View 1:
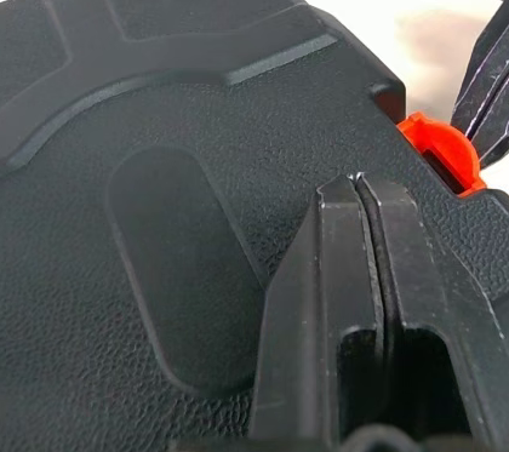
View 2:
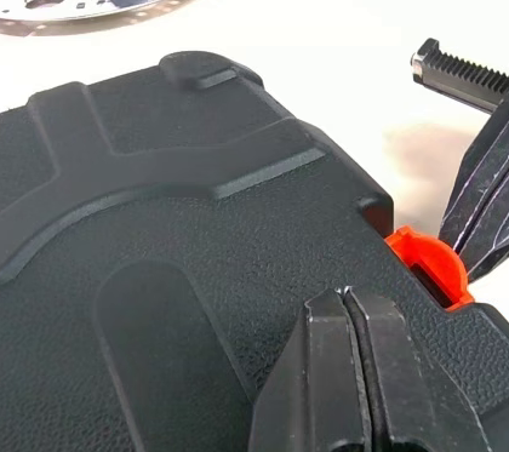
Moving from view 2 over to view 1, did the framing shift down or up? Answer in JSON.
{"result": "down"}

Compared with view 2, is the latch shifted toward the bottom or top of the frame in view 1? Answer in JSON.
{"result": "top"}

